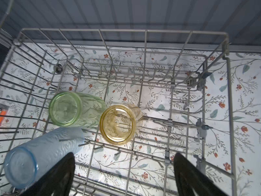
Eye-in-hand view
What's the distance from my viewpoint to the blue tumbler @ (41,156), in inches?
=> 7.4 inches.
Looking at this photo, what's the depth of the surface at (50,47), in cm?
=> 46.8 centimeters.
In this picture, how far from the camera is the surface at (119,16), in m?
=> 0.355 meters.
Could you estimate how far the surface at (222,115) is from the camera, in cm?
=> 33.2 centimeters.
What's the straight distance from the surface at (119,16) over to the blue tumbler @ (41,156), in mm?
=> 407 millimeters.
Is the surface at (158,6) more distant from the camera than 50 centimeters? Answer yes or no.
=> No.
